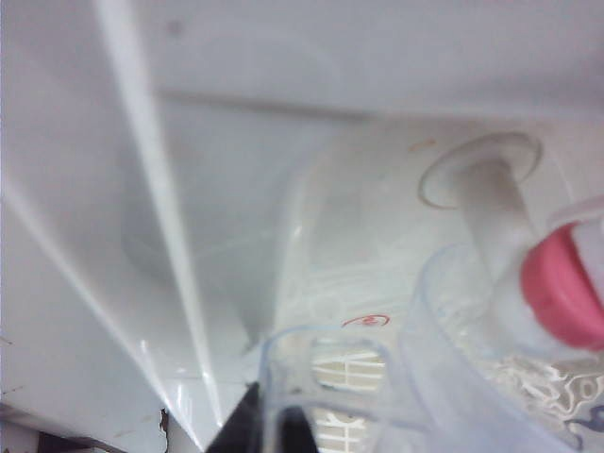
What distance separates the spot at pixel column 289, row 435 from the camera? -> The z-distance from the camera to the spot at pixel column 289, row 435 is 7.6 centimetres.
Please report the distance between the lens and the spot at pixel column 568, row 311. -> The estimated depth of the spot at pixel column 568, row 311 from the camera is 7.8 centimetres.
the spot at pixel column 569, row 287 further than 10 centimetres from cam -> nope
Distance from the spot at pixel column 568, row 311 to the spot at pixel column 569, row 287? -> A string stretched from the spot at pixel column 569, row 287 to the spot at pixel column 568, row 311 would measure 0.5 centimetres.
